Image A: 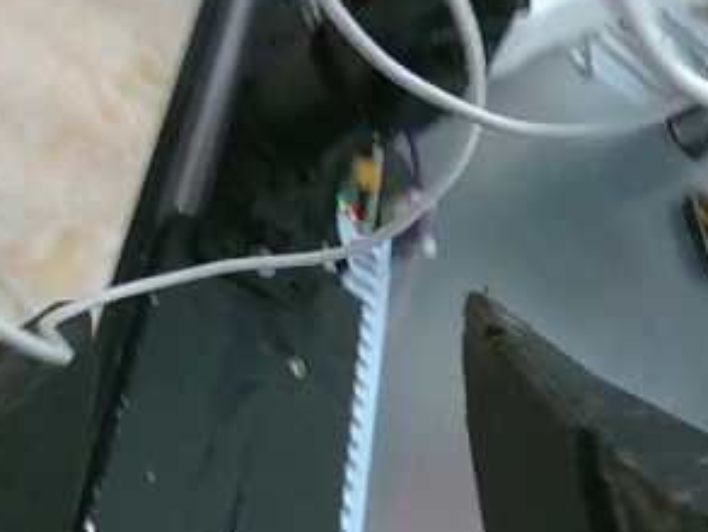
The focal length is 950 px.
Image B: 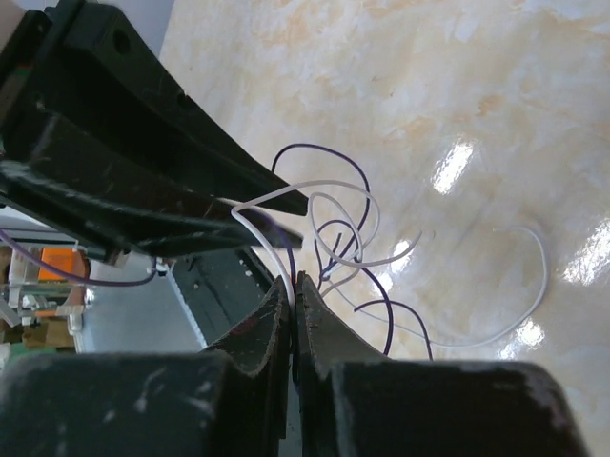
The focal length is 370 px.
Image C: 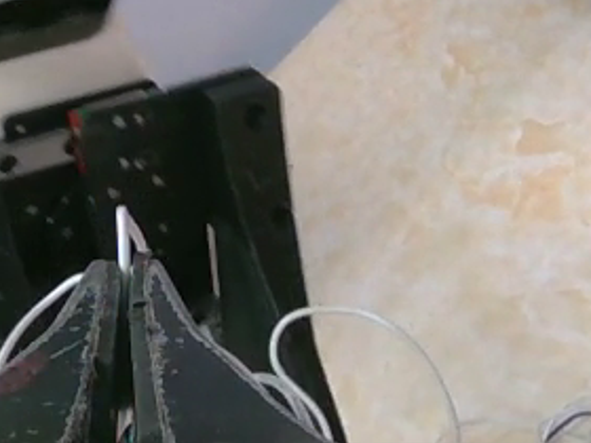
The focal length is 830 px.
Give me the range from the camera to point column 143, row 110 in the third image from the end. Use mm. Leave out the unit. 447
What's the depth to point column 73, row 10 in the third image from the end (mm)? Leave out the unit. 440
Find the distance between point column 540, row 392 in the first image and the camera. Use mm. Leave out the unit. 108
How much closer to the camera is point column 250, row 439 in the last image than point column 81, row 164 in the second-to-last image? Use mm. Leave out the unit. 43
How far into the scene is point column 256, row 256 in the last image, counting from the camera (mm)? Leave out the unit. 241
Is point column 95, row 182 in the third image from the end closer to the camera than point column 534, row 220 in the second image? No.
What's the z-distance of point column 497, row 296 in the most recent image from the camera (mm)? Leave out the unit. 510
